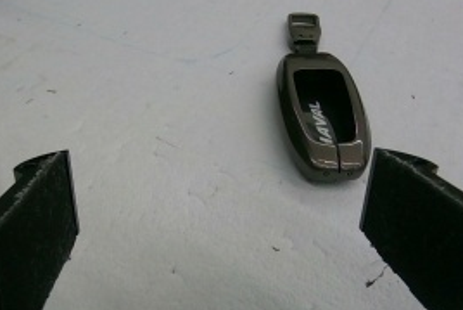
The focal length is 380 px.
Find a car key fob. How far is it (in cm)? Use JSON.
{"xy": [325, 122], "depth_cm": 18.4}
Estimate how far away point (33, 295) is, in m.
0.081
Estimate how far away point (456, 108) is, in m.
0.200
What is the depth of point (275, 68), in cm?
22.8
